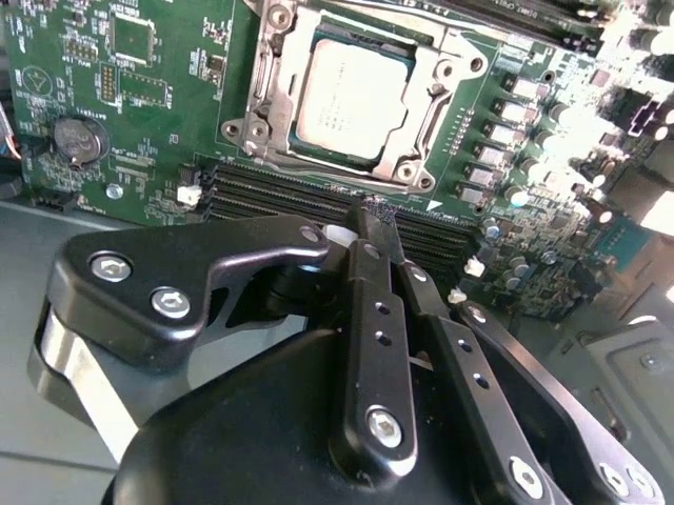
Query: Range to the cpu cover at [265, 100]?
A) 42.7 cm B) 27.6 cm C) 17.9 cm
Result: C) 17.9 cm
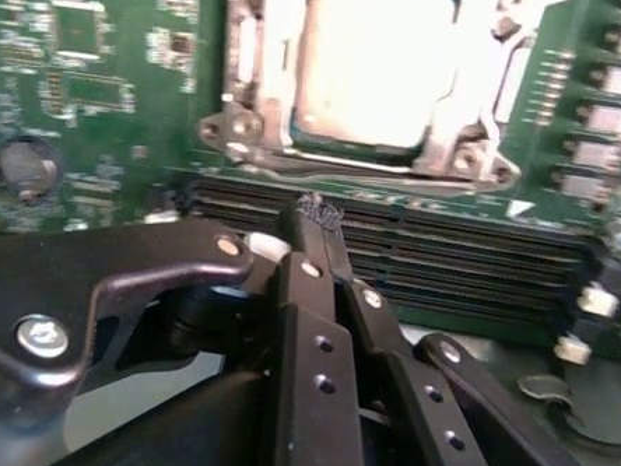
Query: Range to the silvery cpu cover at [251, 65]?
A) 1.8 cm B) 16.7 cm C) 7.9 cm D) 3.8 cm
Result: B) 16.7 cm
